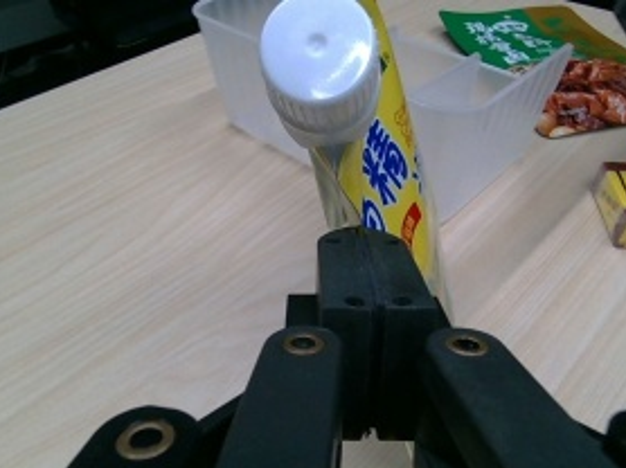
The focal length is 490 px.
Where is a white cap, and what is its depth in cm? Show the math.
Position in the image: (318, 37)
Edges: (264, 74), (379, 74)
Span in pixels = 379 - 264 = 115 px
Real span: about 2.4 cm
Distance = focal length * real span / span in pixels = 490 * 2.4 / 115 = 10.2 cm
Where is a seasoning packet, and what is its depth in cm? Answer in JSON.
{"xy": [618, 91], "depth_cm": 41.0}
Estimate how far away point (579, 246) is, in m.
0.302
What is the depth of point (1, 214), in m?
0.338
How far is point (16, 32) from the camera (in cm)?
144.8
